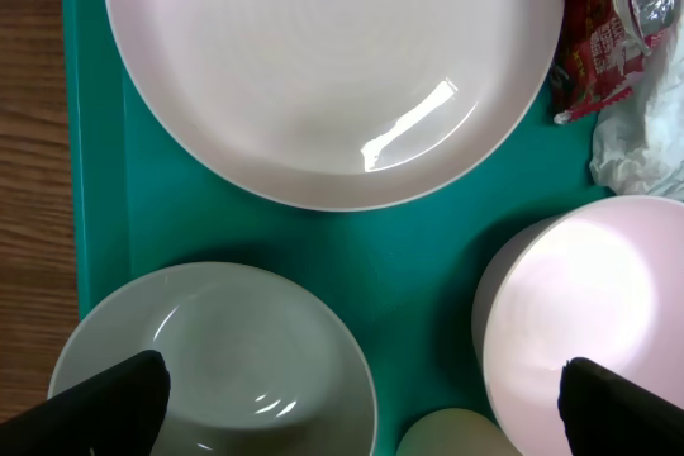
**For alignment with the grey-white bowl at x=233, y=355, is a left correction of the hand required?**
yes

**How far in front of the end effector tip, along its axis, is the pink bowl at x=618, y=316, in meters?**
0.096 m

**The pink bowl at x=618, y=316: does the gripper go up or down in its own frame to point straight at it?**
down

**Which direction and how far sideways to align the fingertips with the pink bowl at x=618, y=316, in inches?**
right by 5.1 in

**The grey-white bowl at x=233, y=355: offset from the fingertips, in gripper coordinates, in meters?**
left by 0.062 m, down by 0.066 m and forward by 0.076 m

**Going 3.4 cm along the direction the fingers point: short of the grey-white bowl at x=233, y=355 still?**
yes

